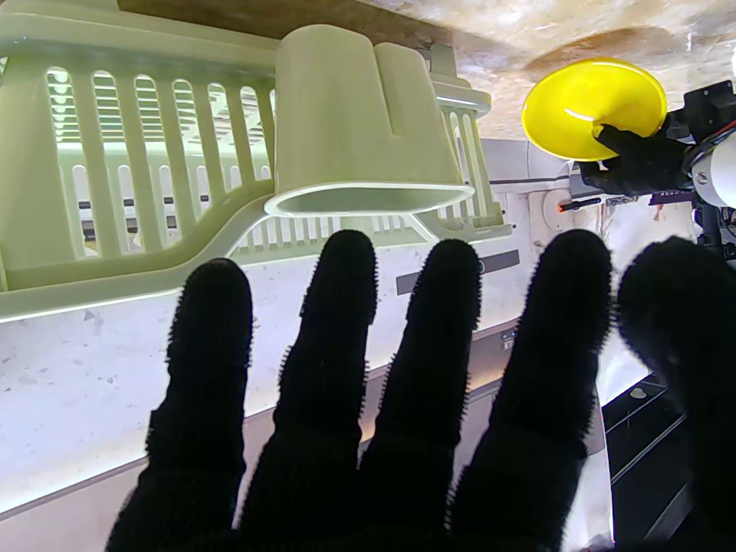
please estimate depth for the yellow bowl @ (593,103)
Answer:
It's about 50.0 centimeters away.
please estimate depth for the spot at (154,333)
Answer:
It's about 58.1 centimeters away.
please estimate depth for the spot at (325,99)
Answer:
It's about 23.7 centimeters away.
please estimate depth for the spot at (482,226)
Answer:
It's about 38.7 centimeters away.
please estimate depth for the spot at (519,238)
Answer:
It's about 94.4 centimeters away.
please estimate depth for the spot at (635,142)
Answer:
It's about 46.1 centimeters away.
